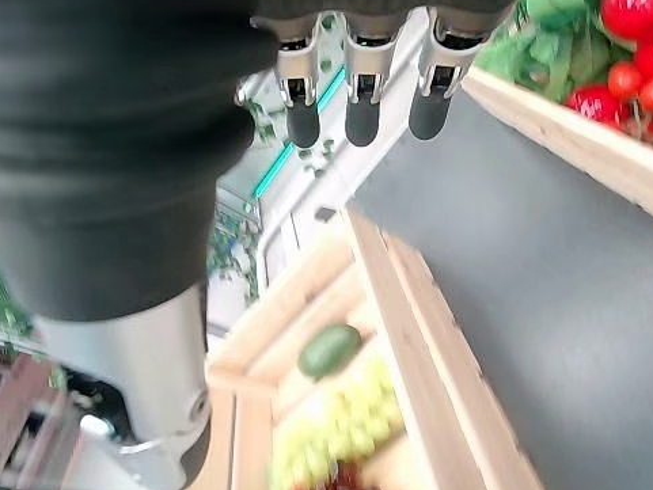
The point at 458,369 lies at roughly 427 millimeters from the camera.
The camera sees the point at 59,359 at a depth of 70 millimeters.
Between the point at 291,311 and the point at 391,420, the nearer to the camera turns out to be the point at 391,420.
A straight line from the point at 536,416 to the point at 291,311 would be 371 millimeters long.
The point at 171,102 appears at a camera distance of 53 millimeters.
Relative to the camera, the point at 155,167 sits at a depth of 54 millimeters.
